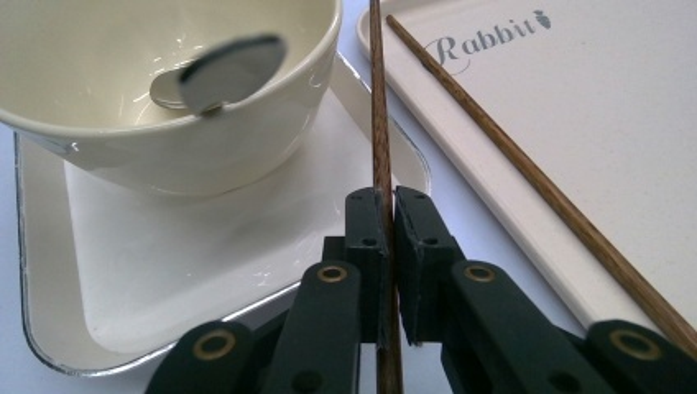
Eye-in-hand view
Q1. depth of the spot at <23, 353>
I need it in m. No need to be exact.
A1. 0.12m from the camera.

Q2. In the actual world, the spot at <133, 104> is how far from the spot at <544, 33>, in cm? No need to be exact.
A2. Straight line: 24cm.

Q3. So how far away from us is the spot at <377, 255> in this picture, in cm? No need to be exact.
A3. Estimated at 8cm.

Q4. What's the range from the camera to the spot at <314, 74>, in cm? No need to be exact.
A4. 11cm, roughly.

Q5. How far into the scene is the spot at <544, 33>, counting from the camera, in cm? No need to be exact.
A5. Close to 22cm.

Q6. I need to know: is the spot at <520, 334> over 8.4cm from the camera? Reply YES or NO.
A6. NO

